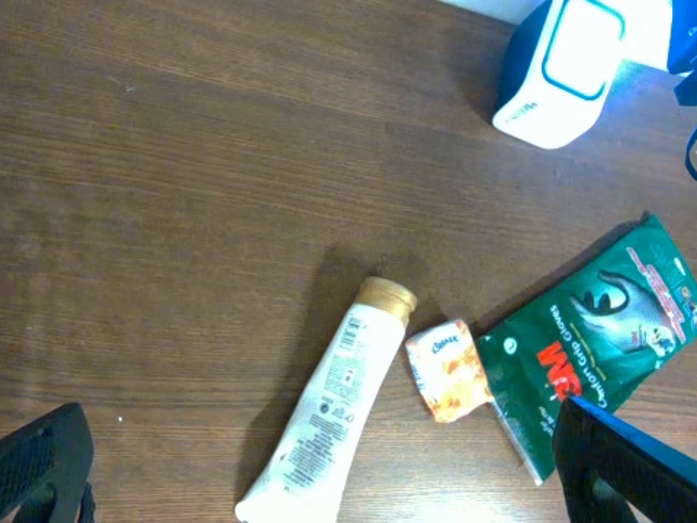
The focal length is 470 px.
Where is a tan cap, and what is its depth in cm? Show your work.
Position in the image: (384, 295)
Endpoints: (361, 285), (412, 309)
Size in pixels = √((412 - 361)² + (309 - 285)²) = 56 px
Actual size ≈ 4.5 cm
Depth = focal length × actual size / size in pixels = 470 × 4.5 / 56 = 37.8 cm
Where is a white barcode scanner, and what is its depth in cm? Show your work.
Position in the image: (564, 48)
Endpoints: (508, 52), (609, 88)
Size in pixels = √((609 - 508)² + (88 - 52)²) = 107 px
Actual size ≈ 10.6 cm
Depth = focal length × actual size / size in pixels = 470 × 10.6 / 107 = 46.6 cm
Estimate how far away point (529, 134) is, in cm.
48.2
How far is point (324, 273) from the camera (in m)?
0.404
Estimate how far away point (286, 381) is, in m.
0.380
